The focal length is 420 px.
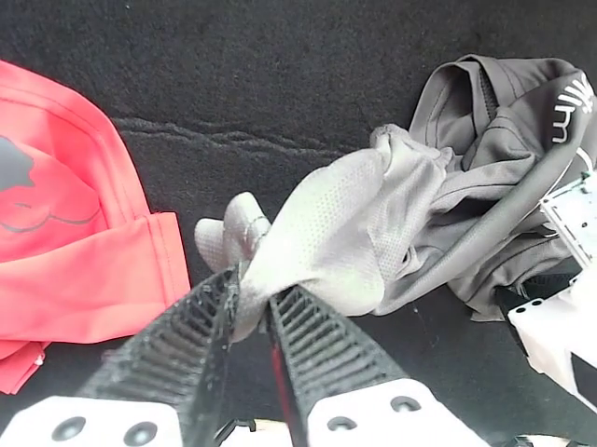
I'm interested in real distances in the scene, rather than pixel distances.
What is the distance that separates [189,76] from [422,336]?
246 millimetres

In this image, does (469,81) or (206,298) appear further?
(469,81)

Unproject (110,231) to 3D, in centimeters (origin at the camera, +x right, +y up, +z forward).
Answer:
(-11.0, -0.9, 26.3)

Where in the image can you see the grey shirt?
[354, 223]

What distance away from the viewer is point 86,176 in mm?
262

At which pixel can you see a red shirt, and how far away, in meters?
[66,241], 0.248 meters

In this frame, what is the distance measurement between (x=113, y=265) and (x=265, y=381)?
13.7cm

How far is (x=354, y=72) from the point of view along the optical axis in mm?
291

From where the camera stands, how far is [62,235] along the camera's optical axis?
0.245m

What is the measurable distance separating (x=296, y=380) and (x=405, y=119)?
0.798ft

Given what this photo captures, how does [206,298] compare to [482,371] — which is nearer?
[206,298]

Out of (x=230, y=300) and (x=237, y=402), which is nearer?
(x=230, y=300)

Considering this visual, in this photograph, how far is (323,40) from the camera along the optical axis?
11.37 inches

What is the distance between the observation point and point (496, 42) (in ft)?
0.957

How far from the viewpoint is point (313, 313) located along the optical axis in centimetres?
11.0

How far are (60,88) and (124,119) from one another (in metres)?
0.043

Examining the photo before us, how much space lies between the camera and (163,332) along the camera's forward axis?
97mm

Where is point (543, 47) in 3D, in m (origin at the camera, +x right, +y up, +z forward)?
(0.176, 0.117, 0.293)

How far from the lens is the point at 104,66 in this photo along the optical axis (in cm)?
28.3
